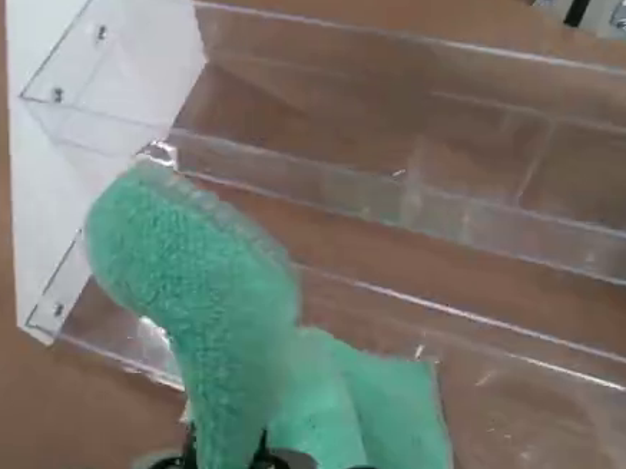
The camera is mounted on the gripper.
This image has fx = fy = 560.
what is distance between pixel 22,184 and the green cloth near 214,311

18.6 centimetres

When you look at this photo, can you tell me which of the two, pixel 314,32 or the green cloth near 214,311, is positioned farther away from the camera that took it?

pixel 314,32

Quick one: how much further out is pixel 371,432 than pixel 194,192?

3.6 centimetres

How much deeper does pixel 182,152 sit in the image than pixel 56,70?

4.9 centimetres

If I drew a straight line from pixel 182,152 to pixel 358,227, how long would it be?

11.5 centimetres

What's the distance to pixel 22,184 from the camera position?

25.8 centimetres

